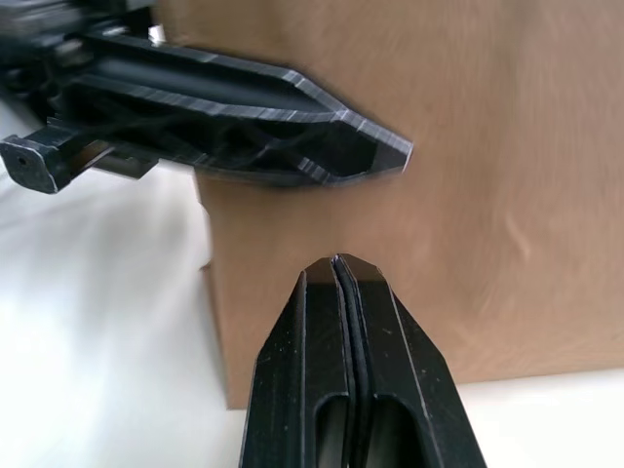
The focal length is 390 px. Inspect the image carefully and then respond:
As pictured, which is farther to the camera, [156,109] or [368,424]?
[156,109]

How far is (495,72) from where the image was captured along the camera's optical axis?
0.088 metres

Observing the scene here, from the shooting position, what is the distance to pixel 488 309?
12.2cm

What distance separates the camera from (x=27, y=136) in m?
0.100

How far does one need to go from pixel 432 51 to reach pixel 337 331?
0.216 ft

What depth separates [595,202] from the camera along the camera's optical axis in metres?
0.102

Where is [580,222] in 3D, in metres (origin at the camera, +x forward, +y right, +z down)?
(0.105, 0.075, -0.003)

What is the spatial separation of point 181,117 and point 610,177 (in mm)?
107

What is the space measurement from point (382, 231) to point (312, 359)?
0.055 metres

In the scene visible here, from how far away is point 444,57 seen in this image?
0.087m

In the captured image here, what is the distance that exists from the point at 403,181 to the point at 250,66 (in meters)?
0.047

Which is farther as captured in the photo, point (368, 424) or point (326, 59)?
point (326, 59)

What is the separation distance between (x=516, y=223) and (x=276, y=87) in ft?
0.242

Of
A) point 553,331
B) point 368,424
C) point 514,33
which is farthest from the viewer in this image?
point 553,331

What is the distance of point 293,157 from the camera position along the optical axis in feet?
0.289

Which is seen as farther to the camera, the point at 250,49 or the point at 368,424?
the point at 250,49

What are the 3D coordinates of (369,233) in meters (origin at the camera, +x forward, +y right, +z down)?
(0.107, 0.017, 0.000)

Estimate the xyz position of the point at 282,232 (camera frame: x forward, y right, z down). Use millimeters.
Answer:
(106, -7, 0)

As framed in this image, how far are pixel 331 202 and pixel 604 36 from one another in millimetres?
73

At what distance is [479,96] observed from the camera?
9.1 cm

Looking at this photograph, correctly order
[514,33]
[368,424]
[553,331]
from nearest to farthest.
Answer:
[368,424] → [514,33] → [553,331]

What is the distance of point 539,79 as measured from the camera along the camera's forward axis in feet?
0.291

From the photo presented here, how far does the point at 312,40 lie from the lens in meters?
0.084
